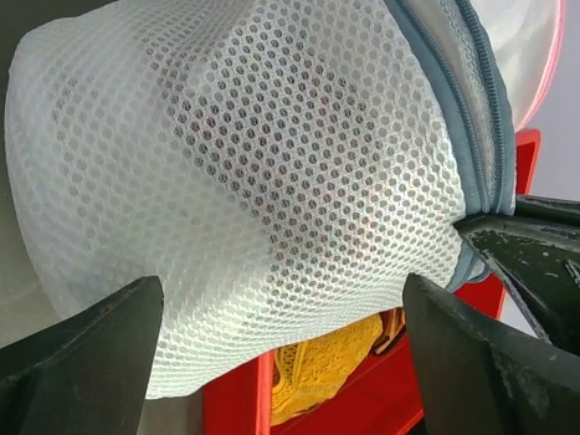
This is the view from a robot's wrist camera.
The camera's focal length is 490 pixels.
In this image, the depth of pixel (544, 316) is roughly nineteen centimetres.
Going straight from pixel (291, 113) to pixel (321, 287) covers six centimetres.
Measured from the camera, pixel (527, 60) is thirty-seven centimetres away.
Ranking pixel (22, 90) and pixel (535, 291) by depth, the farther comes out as pixel (535, 291).
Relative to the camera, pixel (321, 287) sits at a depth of sixteen centimetres.
